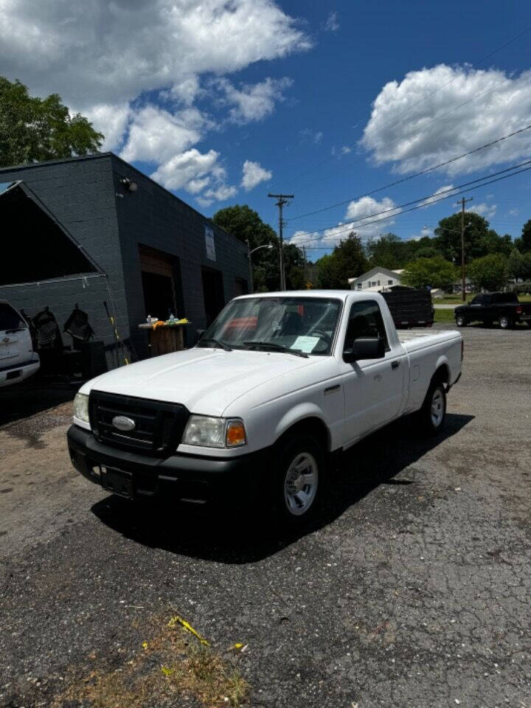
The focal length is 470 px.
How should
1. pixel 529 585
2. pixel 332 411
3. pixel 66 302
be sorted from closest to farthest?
pixel 529 585
pixel 332 411
pixel 66 302

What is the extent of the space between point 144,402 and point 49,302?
8.59 meters

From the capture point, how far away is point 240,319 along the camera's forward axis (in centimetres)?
465

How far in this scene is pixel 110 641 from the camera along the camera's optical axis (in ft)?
7.84

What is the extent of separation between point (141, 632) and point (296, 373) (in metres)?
1.83

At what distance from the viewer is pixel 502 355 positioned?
1258cm

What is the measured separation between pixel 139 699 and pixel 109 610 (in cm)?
68

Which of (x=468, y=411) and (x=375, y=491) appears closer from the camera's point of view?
(x=375, y=491)

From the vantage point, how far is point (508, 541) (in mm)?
3221

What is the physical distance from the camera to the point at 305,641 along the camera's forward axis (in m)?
2.35

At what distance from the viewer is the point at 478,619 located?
2.47m

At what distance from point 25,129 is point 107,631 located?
32.1 m

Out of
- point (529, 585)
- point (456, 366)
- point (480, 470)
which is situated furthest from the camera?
point (456, 366)

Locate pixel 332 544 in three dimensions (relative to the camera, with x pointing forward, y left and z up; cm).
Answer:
(323, -46, -131)

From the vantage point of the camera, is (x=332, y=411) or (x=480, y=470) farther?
(x=480, y=470)

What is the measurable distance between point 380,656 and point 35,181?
1117cm

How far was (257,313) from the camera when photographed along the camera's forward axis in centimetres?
456

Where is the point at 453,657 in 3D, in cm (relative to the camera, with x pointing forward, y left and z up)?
(222, -89, -143)

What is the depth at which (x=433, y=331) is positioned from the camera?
6375 millimetres

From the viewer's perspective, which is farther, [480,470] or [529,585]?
[480,470]

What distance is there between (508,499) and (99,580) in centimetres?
318

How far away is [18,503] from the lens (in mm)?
4180

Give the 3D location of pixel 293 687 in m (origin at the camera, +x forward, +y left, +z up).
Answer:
(2.07, -0.12, -1.46)
